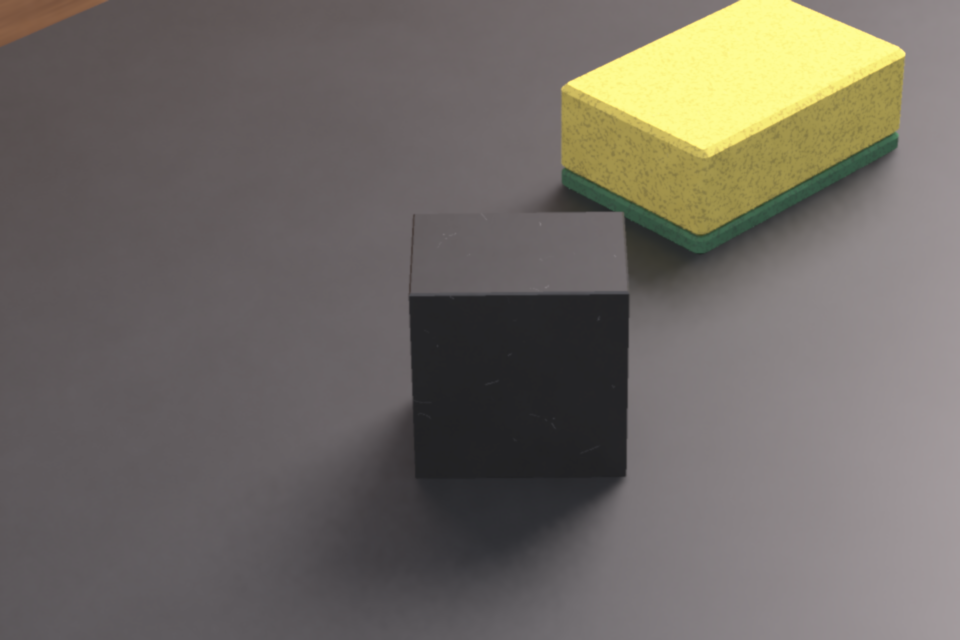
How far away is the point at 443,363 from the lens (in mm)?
729

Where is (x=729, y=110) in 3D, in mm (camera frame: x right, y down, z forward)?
(77, -65, 845)

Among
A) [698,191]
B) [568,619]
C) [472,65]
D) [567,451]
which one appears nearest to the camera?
[568,619]

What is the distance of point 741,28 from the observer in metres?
0.891

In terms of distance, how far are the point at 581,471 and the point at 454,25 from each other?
0.274 m

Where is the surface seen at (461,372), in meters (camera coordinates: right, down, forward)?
(-0.005, 0.014, 0.730)

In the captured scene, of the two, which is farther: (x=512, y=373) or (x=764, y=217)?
(x=764, y=217)

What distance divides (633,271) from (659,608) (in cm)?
16.2

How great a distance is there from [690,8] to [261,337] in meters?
0.253

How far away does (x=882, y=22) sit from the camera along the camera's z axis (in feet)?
3.192

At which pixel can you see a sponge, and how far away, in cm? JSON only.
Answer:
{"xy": [731, 120], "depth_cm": 84.0}

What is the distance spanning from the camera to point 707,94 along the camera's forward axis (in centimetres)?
85.4

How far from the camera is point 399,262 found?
84.4cm

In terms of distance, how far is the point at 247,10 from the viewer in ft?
3.245

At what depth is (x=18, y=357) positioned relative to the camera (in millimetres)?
804

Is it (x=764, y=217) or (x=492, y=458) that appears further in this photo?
(x=764, y=217)

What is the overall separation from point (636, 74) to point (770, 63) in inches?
1.71

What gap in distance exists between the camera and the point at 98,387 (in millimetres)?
790
